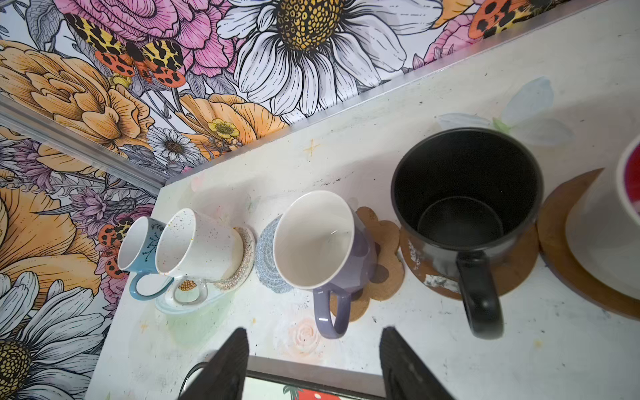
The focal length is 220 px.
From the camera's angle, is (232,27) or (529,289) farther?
(232,27)

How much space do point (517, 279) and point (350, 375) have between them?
17.3 cm

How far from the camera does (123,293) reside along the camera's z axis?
544 mm

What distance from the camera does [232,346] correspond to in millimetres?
80

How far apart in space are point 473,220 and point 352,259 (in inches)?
4.90

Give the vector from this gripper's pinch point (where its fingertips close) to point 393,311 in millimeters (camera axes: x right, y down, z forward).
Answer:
(83, 46, 137)

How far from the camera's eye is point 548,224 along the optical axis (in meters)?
0.186

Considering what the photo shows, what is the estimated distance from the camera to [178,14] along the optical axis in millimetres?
311

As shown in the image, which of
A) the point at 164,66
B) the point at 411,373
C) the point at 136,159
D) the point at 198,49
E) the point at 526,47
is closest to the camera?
the point at 411,373

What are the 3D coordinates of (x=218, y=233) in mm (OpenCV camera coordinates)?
(-136, 30, 323)

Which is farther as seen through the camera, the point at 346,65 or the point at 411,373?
the point at 346,65

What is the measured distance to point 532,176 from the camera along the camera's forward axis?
0.126 m

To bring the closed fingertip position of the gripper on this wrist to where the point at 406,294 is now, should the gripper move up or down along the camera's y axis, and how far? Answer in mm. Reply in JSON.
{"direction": "down", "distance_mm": 29}

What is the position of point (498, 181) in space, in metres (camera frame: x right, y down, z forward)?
(0.140, -0.021, 0.169)

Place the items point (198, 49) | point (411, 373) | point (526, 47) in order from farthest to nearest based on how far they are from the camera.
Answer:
point (198, 49) → point (526, 47) → point (411, 373)

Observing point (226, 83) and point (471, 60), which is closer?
point (471, 60)

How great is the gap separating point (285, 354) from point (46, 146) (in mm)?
702

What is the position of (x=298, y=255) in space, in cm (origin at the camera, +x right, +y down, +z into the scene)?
(-1.7, 4.5, 24.7)

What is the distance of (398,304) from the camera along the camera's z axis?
0.232m

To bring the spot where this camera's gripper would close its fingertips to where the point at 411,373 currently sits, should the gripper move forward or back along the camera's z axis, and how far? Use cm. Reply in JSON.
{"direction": "back", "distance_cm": 2.7}

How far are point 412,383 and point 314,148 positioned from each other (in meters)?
0.352

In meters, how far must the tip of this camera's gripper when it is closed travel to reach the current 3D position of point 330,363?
0.184

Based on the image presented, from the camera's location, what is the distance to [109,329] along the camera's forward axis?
0.566 meters

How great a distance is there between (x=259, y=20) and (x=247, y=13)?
0.67 inches

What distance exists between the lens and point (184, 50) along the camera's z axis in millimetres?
353

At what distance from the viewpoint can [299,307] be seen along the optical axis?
0.947 feet

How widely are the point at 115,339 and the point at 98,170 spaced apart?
406mm
